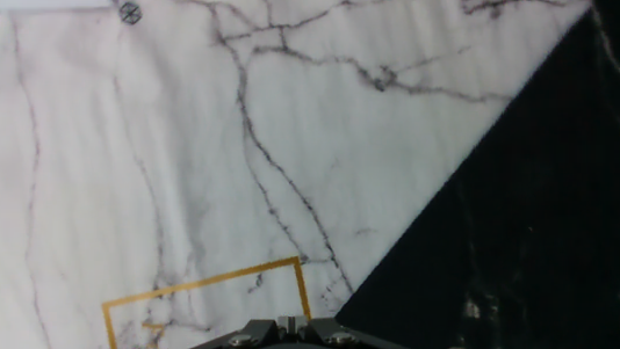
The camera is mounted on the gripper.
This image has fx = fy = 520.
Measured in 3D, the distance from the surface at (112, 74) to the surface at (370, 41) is 0.210m.
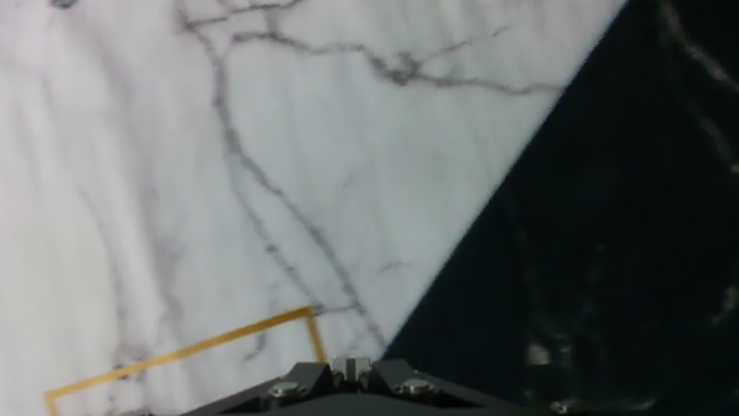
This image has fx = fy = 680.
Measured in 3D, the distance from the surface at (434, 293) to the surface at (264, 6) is 0.200m.
